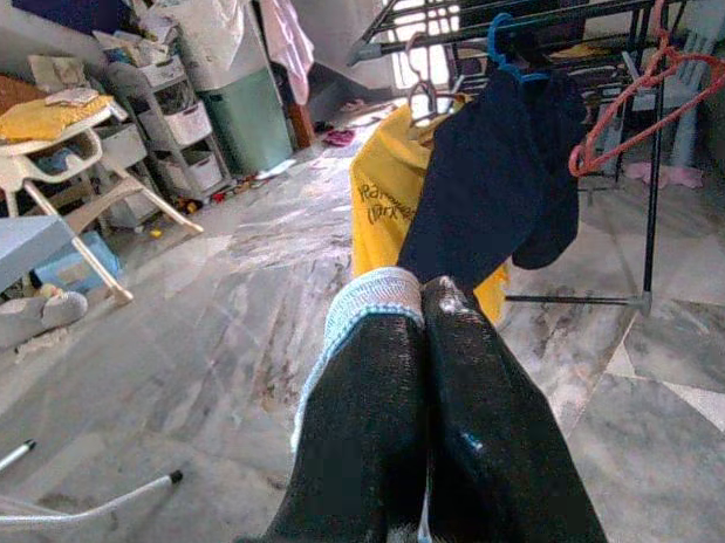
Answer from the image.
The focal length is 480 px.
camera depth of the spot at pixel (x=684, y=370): 106 centimetres
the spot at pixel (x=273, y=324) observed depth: 152 centimetres
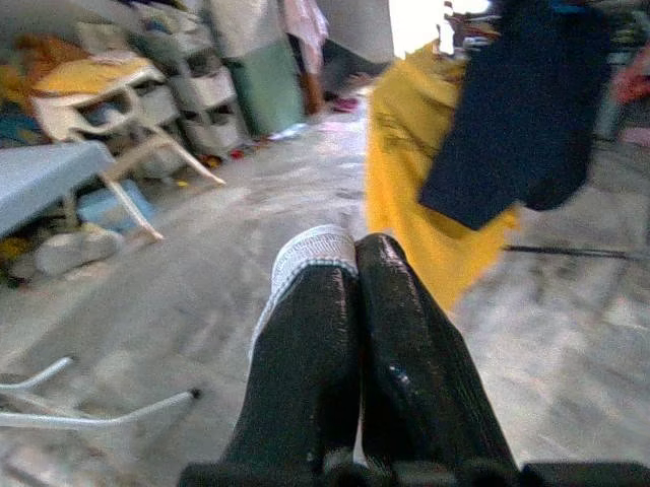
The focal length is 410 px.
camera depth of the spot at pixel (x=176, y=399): 105 centimetres
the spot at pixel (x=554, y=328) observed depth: 100 centimetres
